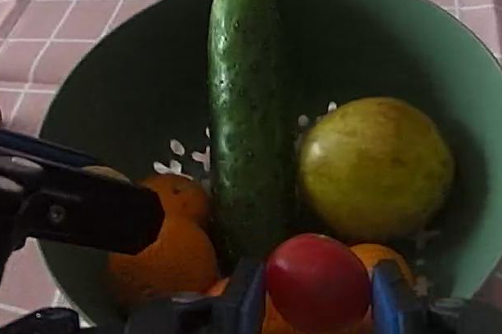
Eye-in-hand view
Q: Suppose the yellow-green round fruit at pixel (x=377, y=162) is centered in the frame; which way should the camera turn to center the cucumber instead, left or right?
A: left
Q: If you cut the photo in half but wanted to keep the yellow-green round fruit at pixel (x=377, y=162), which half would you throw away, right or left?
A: left
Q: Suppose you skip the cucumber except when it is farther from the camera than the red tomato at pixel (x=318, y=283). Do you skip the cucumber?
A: no
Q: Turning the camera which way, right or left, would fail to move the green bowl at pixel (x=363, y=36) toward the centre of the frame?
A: left
